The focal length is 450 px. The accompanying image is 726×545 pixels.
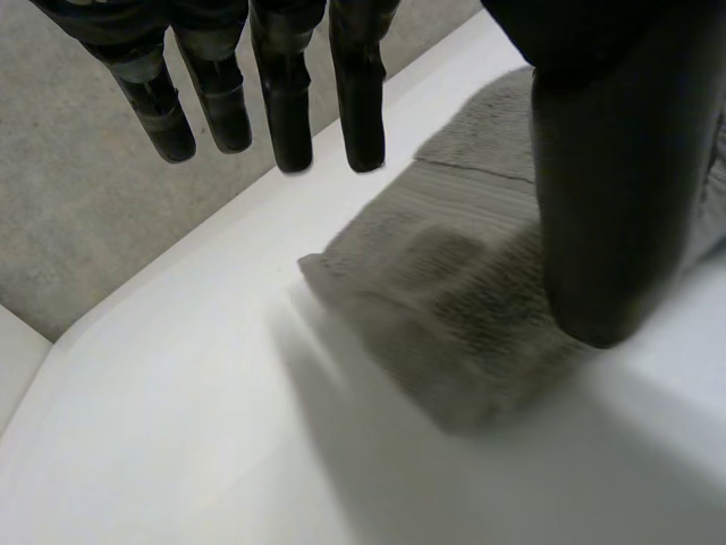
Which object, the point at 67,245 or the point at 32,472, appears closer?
the point at 32,472

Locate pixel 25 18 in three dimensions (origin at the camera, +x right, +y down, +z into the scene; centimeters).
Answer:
(-39.9, -30.4, 52.2)

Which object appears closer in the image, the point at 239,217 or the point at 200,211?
the point at 239,217

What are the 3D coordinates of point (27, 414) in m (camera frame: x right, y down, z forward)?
(-0.323, 0.133, 0.424)

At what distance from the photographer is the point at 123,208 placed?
62.0 cm

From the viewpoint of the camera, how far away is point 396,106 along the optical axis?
547 millimetres

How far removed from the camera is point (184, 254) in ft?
1.81

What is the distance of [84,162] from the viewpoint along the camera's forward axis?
587 mm

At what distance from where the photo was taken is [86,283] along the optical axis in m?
0.63

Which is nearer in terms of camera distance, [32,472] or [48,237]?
[32,472]

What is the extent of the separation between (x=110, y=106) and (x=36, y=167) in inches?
4.83

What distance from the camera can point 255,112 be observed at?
64.4 cm

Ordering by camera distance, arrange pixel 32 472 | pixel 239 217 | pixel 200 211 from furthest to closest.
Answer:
pixel 200 211 → pixel 239 217 → pixel 32 472

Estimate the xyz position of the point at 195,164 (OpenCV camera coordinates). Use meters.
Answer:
(-0.241, -0.161, 0.636)

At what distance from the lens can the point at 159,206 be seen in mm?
637

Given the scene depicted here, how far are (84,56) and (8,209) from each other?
22.0 centimetres

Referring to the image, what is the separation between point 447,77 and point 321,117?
0.23 metres

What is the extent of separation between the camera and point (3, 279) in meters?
0.59

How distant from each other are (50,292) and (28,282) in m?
0.03

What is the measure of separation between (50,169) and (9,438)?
1.136 feet

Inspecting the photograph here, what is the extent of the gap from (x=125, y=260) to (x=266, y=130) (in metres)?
0.28

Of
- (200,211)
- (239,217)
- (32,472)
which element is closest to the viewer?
(32,472)

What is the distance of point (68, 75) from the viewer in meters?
0.55
